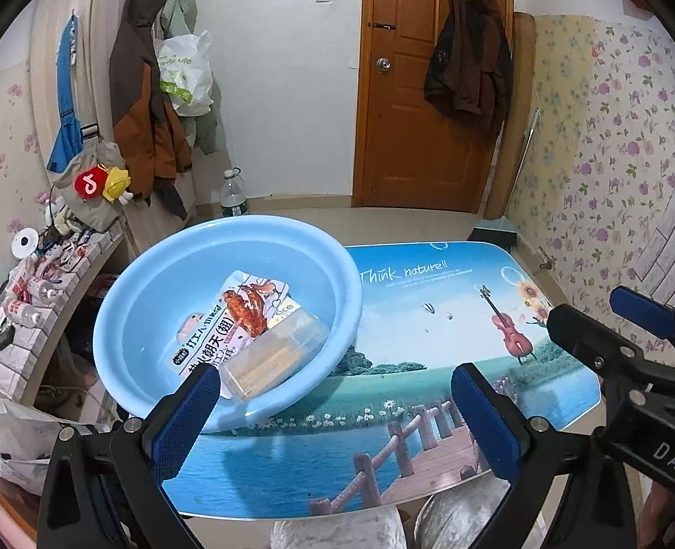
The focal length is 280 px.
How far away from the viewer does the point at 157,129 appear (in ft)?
2.414

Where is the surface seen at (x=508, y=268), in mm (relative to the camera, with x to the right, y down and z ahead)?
(304, -14, 426)

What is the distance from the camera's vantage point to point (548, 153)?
41.88 inches

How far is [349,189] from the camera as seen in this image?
5.453 feet

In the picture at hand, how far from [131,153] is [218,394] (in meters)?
1.042

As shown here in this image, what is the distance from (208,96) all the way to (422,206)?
1.423 meters

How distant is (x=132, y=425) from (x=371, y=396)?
22.8cm

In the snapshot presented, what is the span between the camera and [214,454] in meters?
0.193

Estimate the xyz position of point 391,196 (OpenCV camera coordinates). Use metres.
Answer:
(0.343, -0.494, 1.684)

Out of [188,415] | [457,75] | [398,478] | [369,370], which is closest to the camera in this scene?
[188,415]

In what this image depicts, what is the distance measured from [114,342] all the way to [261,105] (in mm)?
1466

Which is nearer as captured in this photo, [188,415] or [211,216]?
[188,415]

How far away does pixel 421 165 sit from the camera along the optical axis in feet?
5.087

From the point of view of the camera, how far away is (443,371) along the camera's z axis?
0.889 ft

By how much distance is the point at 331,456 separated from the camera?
0.664 ft

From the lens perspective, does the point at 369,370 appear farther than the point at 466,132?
No

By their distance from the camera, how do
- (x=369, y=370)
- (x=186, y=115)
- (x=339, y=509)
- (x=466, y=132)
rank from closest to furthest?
(x=339, y=509) → (x=369, y=370) → (x=186, y=115) → (x=466, y=132)

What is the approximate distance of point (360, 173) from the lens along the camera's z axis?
1.575 meters

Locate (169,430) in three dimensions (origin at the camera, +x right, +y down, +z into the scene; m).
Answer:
(-0.051, 0.046, 0.062)

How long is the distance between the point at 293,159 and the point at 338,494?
1593mm

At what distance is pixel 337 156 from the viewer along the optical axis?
1509 millimetres

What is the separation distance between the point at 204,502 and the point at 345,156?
162.6 centimetres

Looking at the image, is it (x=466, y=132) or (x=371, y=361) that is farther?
(x=466, y=132)
